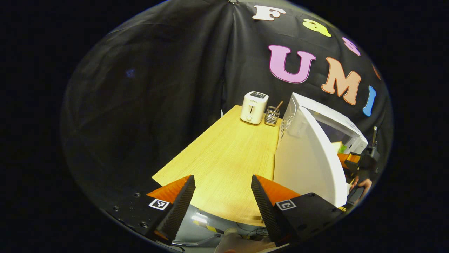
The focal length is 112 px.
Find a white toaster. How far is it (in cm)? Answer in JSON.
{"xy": [254, 107], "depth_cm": 56.3}
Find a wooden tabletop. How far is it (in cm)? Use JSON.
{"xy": [228, 154], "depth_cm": 40.9}
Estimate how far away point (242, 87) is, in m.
0.78
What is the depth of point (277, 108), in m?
0.65
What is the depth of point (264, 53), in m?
0.58
